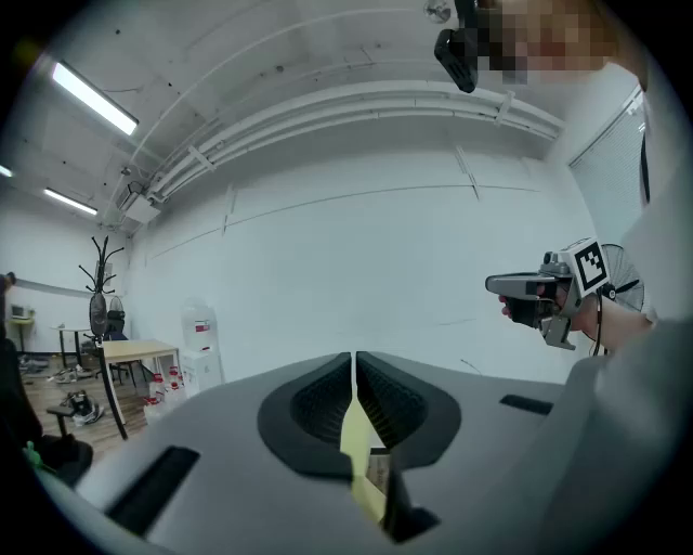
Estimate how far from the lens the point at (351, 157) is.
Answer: 4.6 feet
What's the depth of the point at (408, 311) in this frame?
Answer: 3.6 feet
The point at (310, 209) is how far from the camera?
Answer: 4.4 feet
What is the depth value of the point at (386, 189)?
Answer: 4.2 feet
